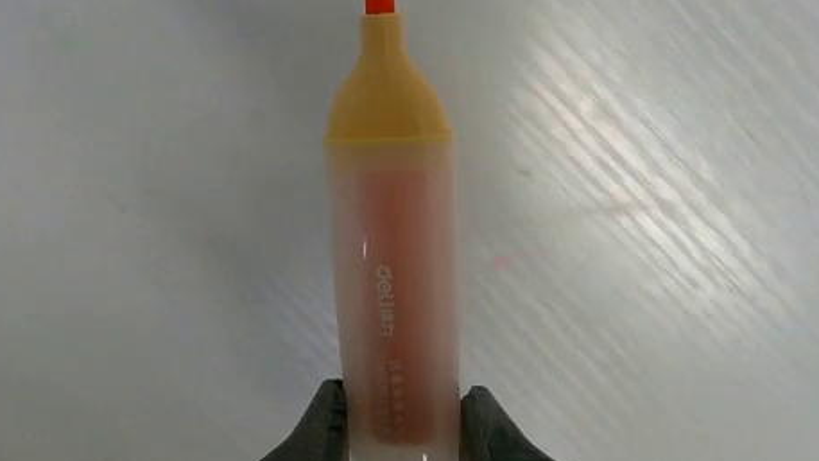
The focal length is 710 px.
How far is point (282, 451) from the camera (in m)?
0.104
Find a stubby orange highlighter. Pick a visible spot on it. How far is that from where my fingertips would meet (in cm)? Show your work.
Where the fingertips would meet: pixel (407, 401), depth ~ 14.9 cm
Stubby orange highlighter: pixel (395, 212), depth ~ 11.8 cm
Ahead = object depth - fingertip depth = 11.8 - 14.9 = -3.1 cm
Right of the fingertips ~ -0.2 cm
Down from the fingertips ~ -3.6 cm
Total distance = sqrt(ahead**2 + right**2 + down**2) = sqrt((-3.1)**2 + (-0.2)**2 + (-3.6)**2) = 4.8 cm
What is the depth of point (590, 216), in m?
0.176
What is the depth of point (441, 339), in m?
0.128
